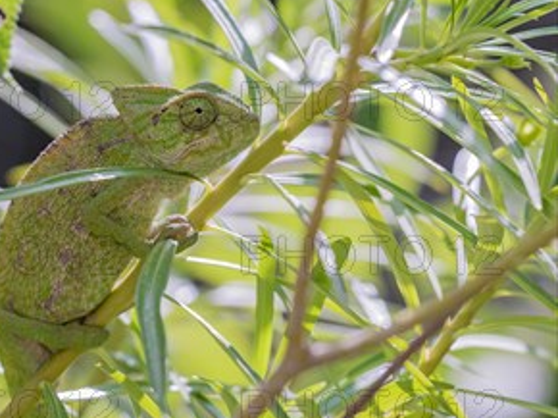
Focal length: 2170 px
Operator: What gripper opening do I need for the green chameleon at pixel x=101, y=216?
Robot: ~0.045 metres
Operator: Work out how far the green chameleon at pixel x=101, y=216 is from the camera's viewpoint.
Robot: ~0.680 metres
